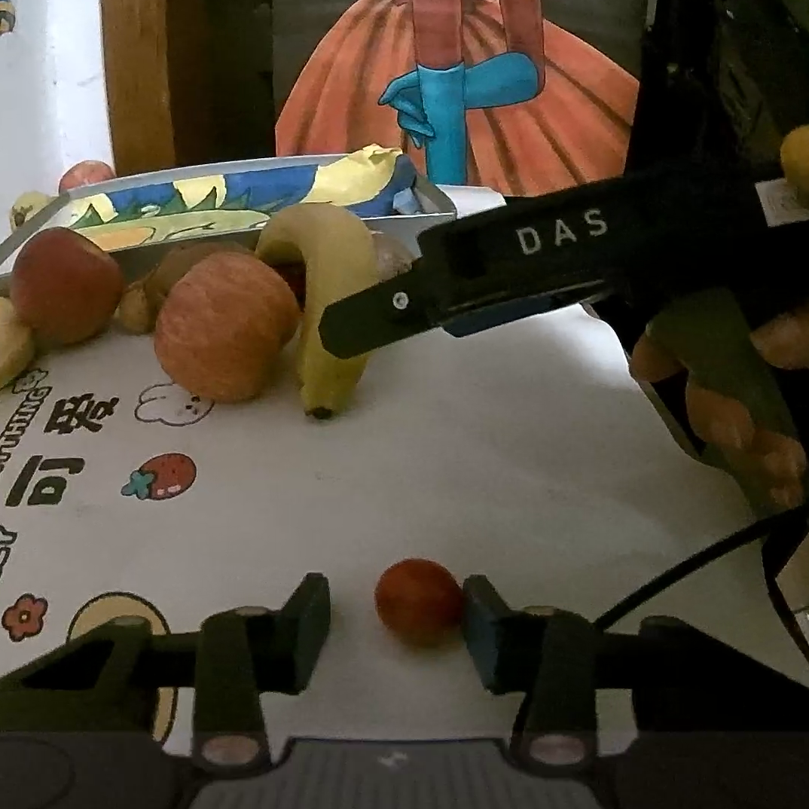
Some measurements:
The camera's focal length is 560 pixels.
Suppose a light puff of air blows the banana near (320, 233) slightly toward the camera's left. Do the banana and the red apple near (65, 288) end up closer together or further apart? closer together
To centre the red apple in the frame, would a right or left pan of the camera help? left
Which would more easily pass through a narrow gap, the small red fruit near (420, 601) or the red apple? the small red fruit
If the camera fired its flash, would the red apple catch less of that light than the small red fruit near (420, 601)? yes
